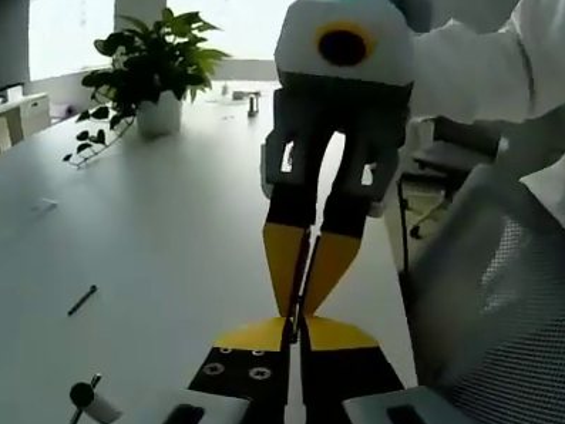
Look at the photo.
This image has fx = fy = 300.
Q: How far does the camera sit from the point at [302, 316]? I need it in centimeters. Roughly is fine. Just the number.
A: 14
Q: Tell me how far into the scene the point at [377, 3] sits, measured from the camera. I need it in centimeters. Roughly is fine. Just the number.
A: 11
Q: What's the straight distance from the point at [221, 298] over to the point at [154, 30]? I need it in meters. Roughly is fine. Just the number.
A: 0.73
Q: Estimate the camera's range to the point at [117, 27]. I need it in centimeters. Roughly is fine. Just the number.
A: 214
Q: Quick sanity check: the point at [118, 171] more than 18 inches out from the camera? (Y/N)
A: Y
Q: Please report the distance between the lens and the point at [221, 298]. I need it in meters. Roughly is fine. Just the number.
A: 0.31
